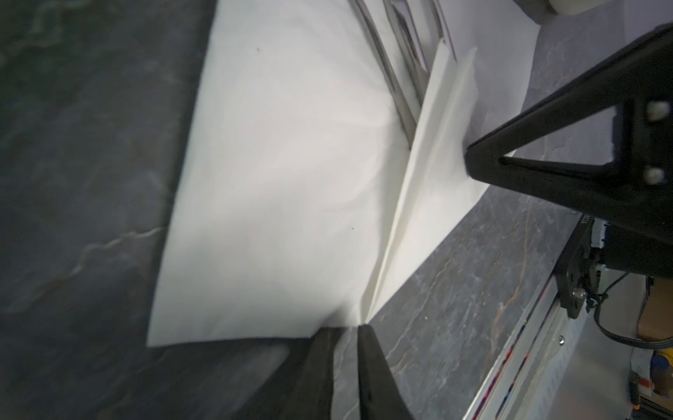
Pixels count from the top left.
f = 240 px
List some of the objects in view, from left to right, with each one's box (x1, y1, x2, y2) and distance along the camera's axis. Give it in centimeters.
1. white paper sheet: [148, 0, 483, 345]; 8.5 cm
2. silver metal fork: [351, 0, 416, 148]; 11.2 cm
3. white paper sheet: [364, 43, 484, 322]; 12.5 cm
4. white paper sheet: [408, 0, 539, 138]; 15.6 cm

